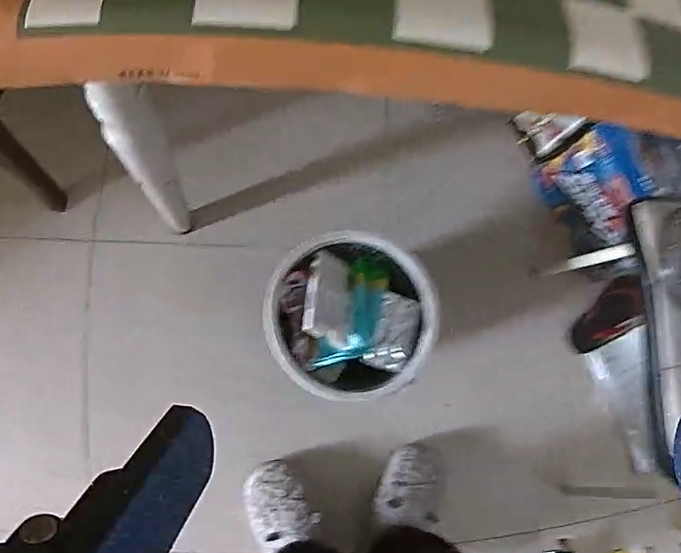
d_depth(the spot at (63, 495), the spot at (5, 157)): 16.8 cm
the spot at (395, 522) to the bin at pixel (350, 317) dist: 40.5 cm
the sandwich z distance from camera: not in the image
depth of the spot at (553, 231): 115.7 cm
